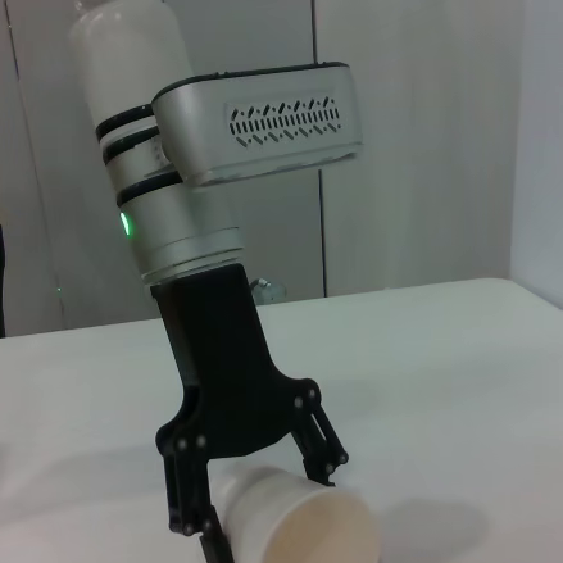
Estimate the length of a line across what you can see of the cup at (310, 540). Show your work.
Actual span ≈ 8.3 cm
Opposite edges: (230, 540), (380, 540)
Span in pixels = 380 − 230 = 150 px
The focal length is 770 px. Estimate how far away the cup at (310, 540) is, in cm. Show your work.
Distance = focal length × actual span ÷ span in pixels = 770 × 8.3 ÷ 150 = 42.6 cm
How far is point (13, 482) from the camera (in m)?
0.56
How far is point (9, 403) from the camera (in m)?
0.68
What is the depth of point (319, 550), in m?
0.42
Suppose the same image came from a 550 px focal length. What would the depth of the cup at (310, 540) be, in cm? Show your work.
Distance = focal length × actual span ÷ span in pixels = 550 × 8.3 ÷ 150 = 30.4 cm
